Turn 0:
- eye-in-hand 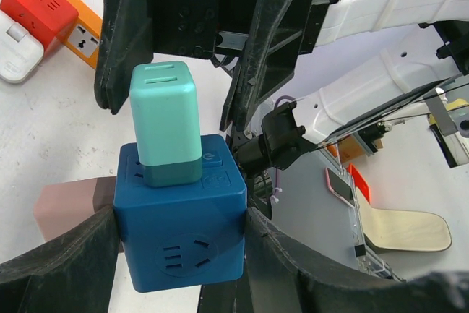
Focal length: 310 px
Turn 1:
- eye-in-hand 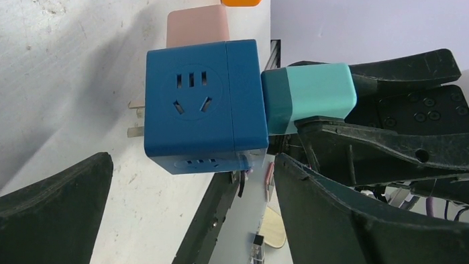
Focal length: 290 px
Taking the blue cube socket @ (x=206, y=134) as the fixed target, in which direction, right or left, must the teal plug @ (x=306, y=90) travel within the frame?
Left.
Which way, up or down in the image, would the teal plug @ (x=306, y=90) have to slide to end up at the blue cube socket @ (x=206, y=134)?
Down.
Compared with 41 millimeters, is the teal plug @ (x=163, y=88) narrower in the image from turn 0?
Yes.
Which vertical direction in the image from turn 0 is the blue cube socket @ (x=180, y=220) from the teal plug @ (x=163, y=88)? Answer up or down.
Down.
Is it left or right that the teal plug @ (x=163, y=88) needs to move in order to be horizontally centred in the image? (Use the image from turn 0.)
Right.
